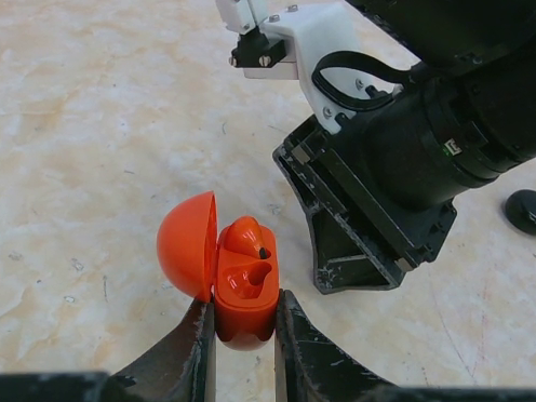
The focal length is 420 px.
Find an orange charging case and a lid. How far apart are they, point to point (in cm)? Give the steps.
Orange charging case: at (203, 265), depth ≈ 12.0 cm
Lid: at (187, 236), depth ≈ 12.4 cm
Offset across the image ≈ 1.0 cm
Depth offset = 12.4 - 12.0 = 0.4 cm
Total distance = √(offset across the image² + depth offset²) = √(1.0² + 0.4²) = 1.1 cm
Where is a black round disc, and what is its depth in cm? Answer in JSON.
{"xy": [533, 213], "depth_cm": 38.5}
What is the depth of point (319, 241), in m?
0.265
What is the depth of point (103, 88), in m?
0.380
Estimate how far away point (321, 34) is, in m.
0.205
